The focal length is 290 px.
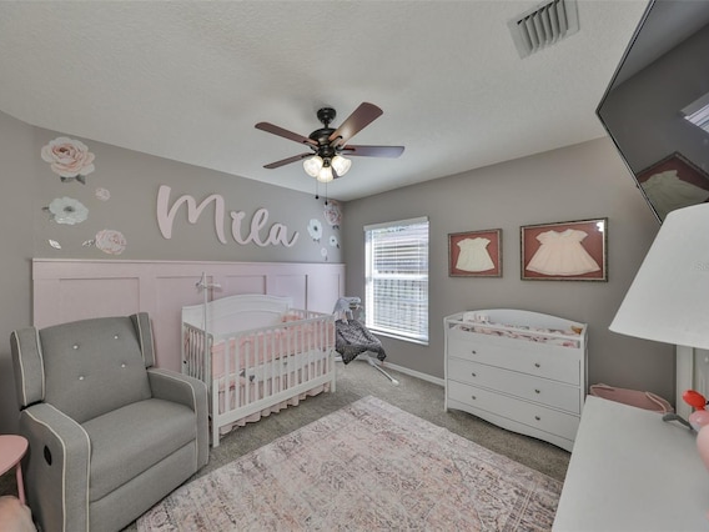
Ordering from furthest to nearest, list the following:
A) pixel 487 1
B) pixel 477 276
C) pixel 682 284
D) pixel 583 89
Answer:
pixel 477 276 → pixel 583 89 → pixel 487 1 → pixel 682 284

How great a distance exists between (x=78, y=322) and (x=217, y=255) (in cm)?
129

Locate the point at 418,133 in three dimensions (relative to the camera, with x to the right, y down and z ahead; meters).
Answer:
(0.46, -0.99, 2.14)

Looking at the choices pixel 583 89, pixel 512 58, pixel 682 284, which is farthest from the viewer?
pixel 583 89

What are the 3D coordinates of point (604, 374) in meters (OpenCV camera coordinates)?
(1.92, 0.83, 2.31)

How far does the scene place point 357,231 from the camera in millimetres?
4058

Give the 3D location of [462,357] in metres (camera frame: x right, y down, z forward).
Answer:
(0.93, 0.80, 2.54)

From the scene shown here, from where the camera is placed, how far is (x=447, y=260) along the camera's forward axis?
126 inches

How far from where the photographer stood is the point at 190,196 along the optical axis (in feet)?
8.70

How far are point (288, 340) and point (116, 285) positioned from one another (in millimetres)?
1475

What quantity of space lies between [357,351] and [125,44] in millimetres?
2751

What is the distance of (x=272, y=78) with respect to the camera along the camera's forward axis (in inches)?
58.0

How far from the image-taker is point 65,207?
204 centimetres

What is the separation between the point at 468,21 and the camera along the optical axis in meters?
1.19

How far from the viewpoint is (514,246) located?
2.74 metres

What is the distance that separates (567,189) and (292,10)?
2.43 m

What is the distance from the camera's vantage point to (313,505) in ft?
5.05

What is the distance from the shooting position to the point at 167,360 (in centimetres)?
249

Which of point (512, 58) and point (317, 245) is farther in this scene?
point (317, 245)

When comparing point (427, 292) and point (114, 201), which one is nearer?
point (114, 201)

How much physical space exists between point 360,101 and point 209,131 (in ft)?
3.76

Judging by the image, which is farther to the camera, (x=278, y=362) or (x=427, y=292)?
(x=427, y=292)

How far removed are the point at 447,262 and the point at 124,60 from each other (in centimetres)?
298
